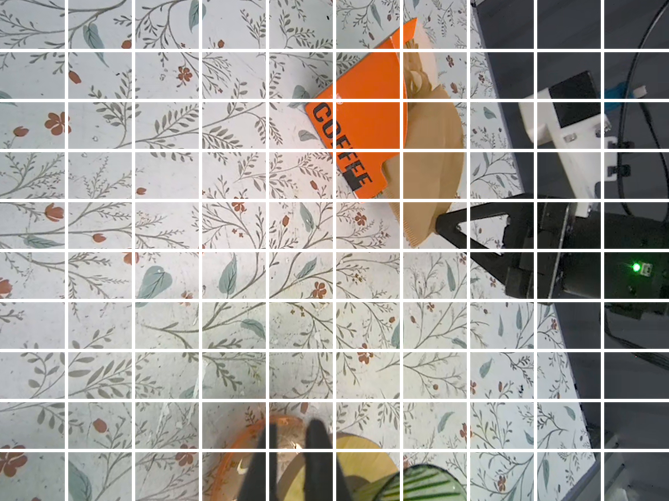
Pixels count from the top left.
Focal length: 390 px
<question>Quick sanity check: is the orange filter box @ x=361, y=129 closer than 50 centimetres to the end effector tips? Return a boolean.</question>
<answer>True</answer>
